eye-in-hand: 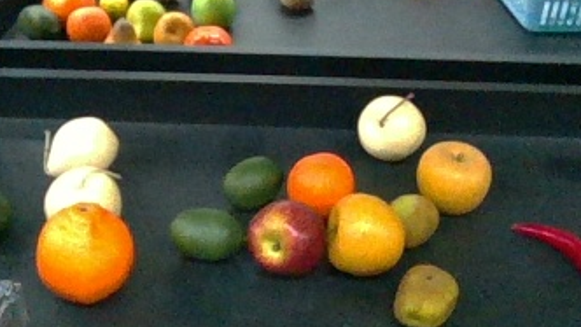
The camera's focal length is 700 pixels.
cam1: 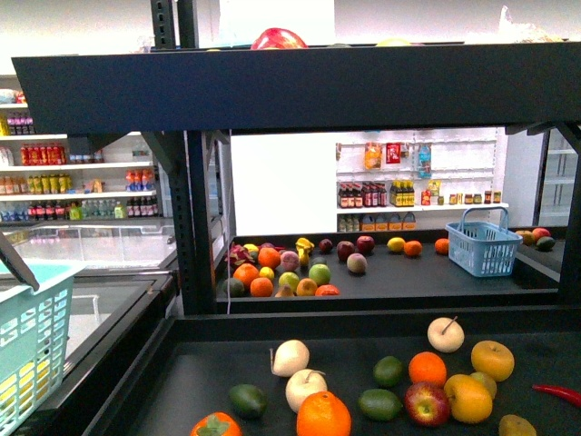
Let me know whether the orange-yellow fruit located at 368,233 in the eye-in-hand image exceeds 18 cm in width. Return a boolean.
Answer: False
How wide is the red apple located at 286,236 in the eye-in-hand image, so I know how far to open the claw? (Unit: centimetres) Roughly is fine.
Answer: Looks like 8 cm.
